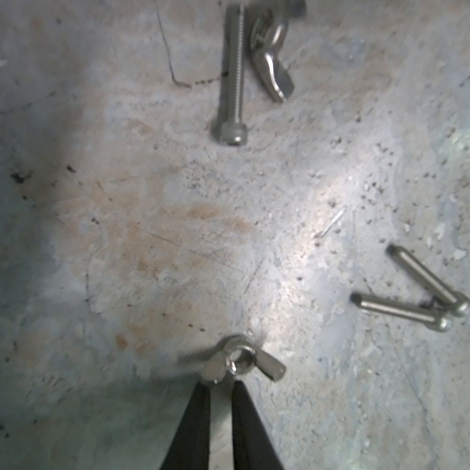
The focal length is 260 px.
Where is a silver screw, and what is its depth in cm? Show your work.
Pixel: (458, 304)
Edge pixels: (390, 245), (469, 313)
Span in pixels = sqrt((469 - 390)^2 + (313 - 245)^2) = 104 px
Real span ≈ 4.0 cm
Distance = focal length * real span / span in pixels = 260 * 4.0 / 104 = 10.0 cm
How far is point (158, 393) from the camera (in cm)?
10.0
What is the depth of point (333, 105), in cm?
8.6
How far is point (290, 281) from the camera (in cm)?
9.7
